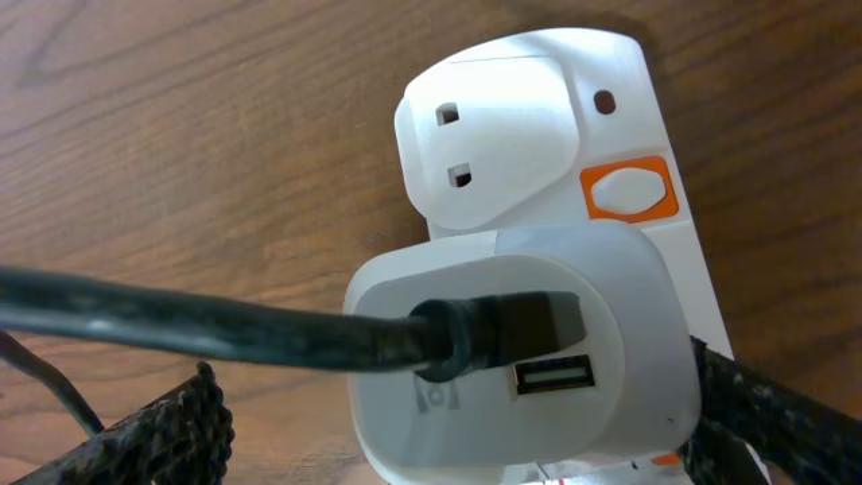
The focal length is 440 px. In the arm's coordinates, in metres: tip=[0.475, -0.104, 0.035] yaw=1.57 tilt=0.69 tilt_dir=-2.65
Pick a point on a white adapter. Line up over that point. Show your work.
White adapter: at (534, 146)
Where the gripper would land: (426, 400)
Offset right in the image ≈ 0.023 m
Offset up in the image ≈ 0.061 m
Image right, in the arm's axes = (cos(yaw), sin(yaw)) = (cos(1.57), sin(1.57)) = (0.001, 1.000)
Image up, in the arm's axes = (-sin(yaw), cos(yaw)) = (-1.000, 0.001)
Move = offset right · image right + offset up · image up = 0.023 · (0.001, 1.000) + 0.061 · (-1.000, 0.001) = (-0.061, 0.023) m
Target = tip + move = (0.475, -0.104) + (-0.061, 0.023) = (0.414, -0.081) m
Length of the move = √((-0.061)² + 0.023²) = 0.065 m
Lined up already (within 0.02 m)? 0.065 ≥ 0.02, so no
